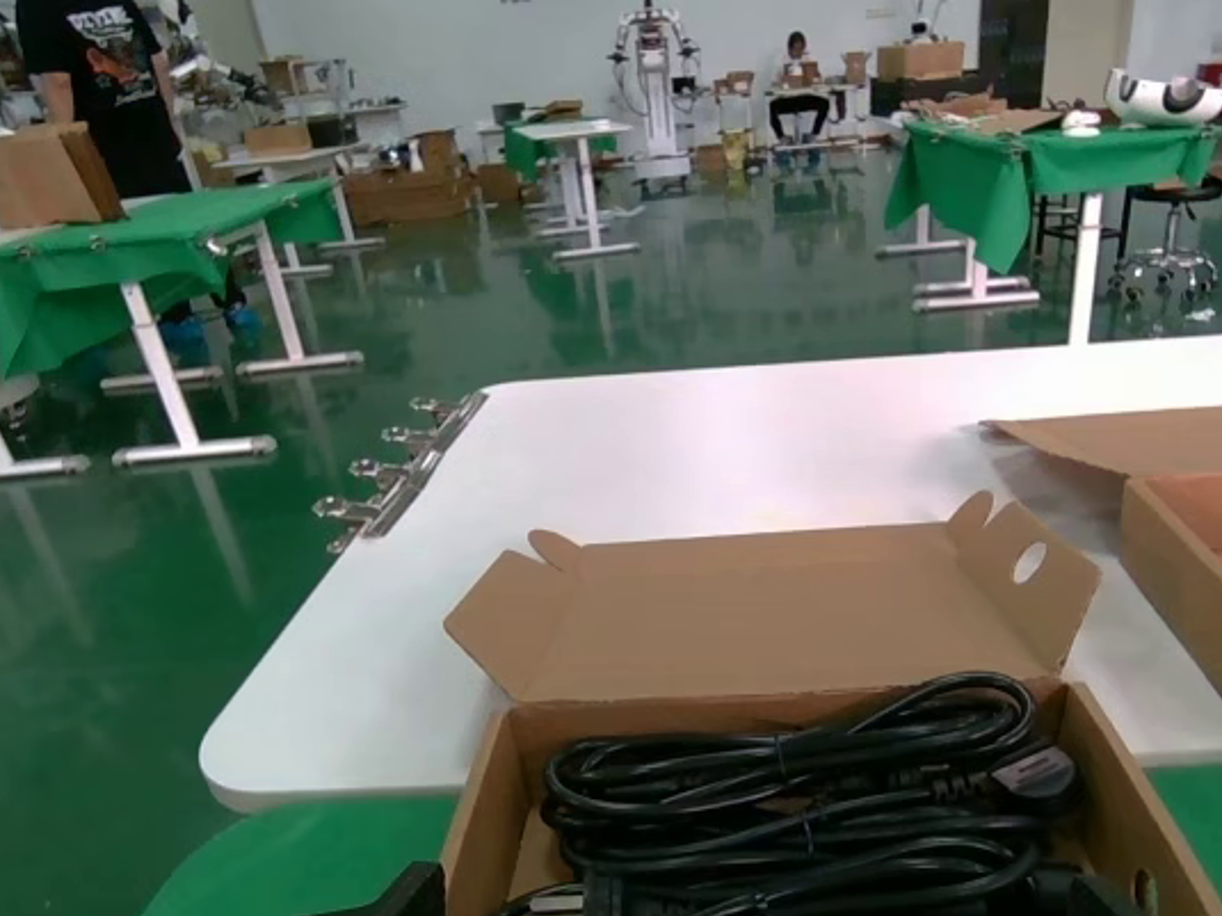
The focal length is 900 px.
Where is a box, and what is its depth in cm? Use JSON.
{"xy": [919, 58], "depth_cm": 462.4}
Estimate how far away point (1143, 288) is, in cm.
370.0
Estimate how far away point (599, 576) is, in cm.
53.9
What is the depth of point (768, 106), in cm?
629.8
